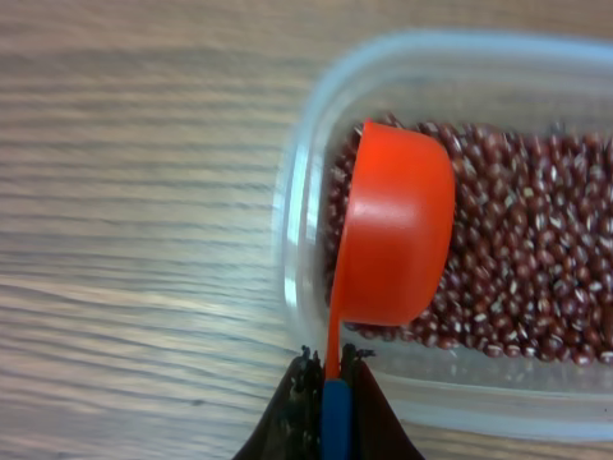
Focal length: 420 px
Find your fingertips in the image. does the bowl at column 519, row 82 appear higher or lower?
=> higher
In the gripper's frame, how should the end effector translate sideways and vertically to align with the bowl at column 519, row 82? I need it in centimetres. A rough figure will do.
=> right 6 cm, then up 6 cm
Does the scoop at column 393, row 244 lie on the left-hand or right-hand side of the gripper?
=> right
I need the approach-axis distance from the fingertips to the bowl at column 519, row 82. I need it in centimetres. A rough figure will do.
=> 8 cm
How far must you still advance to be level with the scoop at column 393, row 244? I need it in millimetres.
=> 32 mm
